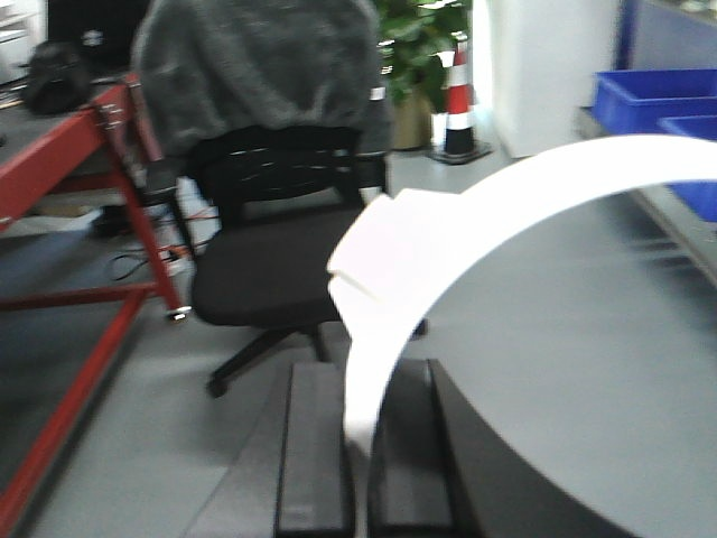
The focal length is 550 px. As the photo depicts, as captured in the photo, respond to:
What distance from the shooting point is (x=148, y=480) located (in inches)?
54.84

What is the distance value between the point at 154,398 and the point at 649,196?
154.6 centimetres

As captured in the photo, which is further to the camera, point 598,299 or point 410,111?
point 410,111

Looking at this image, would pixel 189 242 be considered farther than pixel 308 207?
No

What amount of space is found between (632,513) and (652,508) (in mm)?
45

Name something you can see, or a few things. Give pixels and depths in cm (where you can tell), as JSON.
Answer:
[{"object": "similar white PVC pipe", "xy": [538, 185], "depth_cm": 9.6}, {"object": "blue bin", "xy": [650, 94]}]

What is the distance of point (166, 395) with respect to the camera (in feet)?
5.369

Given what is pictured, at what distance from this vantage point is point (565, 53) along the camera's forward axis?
79.82 inches

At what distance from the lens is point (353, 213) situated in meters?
1.551

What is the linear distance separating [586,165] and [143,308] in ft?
6.915

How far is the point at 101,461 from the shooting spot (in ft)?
4.816

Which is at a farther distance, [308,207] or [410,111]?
[410,111]

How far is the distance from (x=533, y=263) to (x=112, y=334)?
138.2 cm

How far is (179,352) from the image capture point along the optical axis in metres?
1.793

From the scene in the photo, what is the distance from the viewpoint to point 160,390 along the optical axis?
1.659 meters

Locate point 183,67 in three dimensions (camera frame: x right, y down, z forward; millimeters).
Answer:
(-435, -467, 1410)

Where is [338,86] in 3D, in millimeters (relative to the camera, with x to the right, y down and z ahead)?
(-40, -431, 1448)

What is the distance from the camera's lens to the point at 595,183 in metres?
0.095
